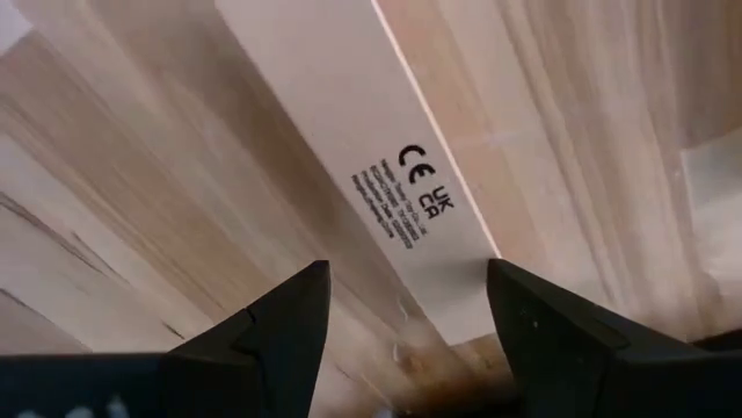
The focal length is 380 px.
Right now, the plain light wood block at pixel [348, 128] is 4.6 centimetres from the gripper tips.
